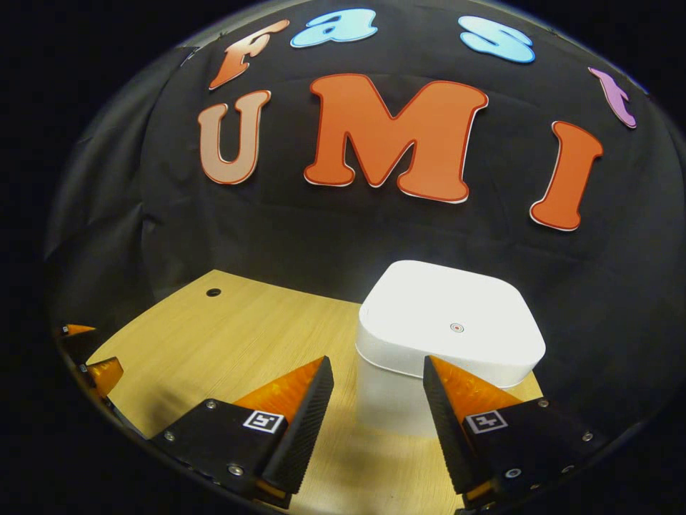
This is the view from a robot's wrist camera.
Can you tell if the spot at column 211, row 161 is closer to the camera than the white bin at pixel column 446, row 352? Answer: No.
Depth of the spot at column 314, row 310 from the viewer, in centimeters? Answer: 59.2 centimeters.
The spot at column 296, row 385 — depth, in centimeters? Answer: 10.6 centimeters.
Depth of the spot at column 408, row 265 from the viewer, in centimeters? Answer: 32.0 centimeters.
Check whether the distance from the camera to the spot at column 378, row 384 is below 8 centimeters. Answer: No.
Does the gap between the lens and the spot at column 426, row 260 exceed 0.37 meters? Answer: Yes.
